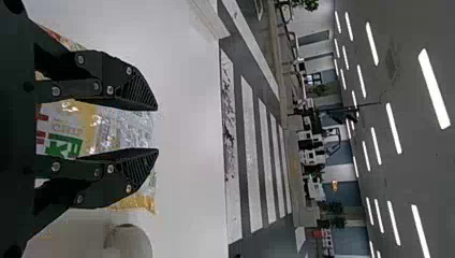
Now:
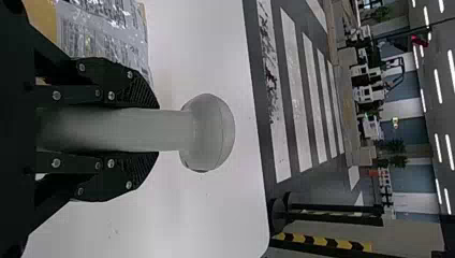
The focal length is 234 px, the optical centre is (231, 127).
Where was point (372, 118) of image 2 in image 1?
[316, 180]
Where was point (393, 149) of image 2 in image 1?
[333, 211]
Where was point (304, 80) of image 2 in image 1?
[258, 140]
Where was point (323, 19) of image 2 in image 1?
[276, 89]
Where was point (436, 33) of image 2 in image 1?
[362, 113]
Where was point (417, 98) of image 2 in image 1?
[351, 164]
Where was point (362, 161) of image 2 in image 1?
[307, 222]
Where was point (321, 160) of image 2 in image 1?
[270, 220]
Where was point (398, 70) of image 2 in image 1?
[335, 138]
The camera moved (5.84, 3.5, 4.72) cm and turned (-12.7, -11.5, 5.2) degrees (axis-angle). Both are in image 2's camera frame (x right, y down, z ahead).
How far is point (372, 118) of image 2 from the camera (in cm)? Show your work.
Match in image 1: (316, 180)
Lens distortion: small
Without the rotation = (316, 180) rotated by (12.7, 11.5, -5.2) degrees = (374, 119)
Disparity in x = 374 − 372 = 2 px, too small to triangulate
Estimated depth ≈ 818.0 cm
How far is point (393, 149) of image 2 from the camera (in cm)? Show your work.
Match in image 1: (333, 211)
Lens distortion: small
Without the rotation = (333, 211) rotated by (12.7, 11.5, -5.2) degrees = (393, 150)
Disparity in y = 150 − 149 = 1 px, too small to triangulate
Estimated depth ≈ 1205.5 cm
